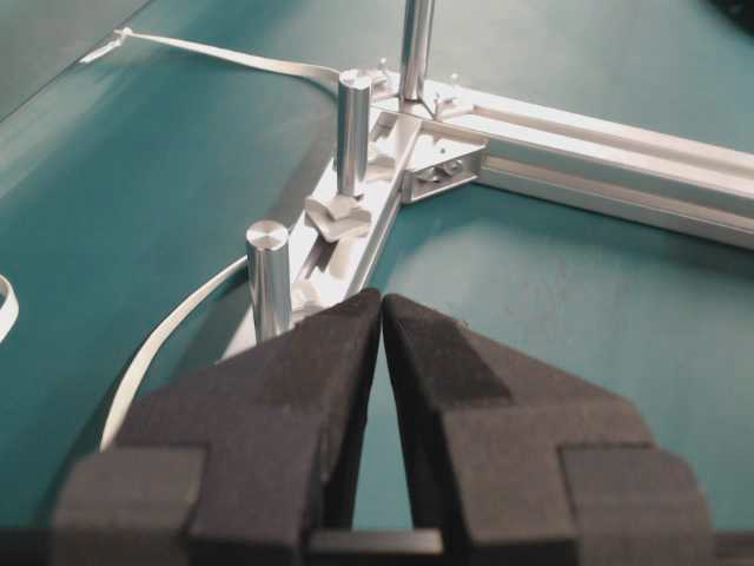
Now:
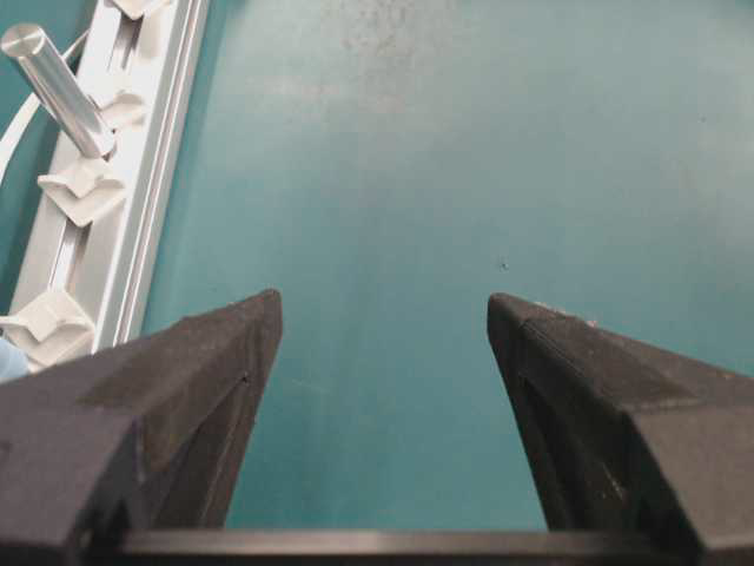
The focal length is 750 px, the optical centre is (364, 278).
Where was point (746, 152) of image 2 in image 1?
out of view
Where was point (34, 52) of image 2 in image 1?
[273, 249]
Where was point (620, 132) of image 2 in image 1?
out of view
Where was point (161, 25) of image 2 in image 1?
[353, 254]
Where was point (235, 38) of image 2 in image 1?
[401, 282]
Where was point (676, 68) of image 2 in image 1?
out of view
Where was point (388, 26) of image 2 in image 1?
[547, 307]
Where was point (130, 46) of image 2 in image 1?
[318, 265]
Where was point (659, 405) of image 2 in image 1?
on the gripper
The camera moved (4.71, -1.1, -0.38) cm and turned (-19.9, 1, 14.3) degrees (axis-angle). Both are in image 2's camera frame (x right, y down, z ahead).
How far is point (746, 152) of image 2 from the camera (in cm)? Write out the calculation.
Match in image 1: out of view, so can't triangulate
Depth by eye: about 26.1 cm
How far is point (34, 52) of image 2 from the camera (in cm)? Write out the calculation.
Match in image 1: (273, 249)
Lens distortion: small
Without the rotation = (273, 249) rotated by (19.9, -1, -14.3) degrees = (214, 4)
Parallax in x = 214 - 34 = 180 px
Pixels from centre = 214 - 364 = -150 px
Depth = (focal length * move right - pixels from centre * move ahead) / parallax = (750 * 4.71 - (-150) * (-0.38)) / 180 = (3532.5 - 57) / 180 = 3475.5 / 180 = 19.3 cm
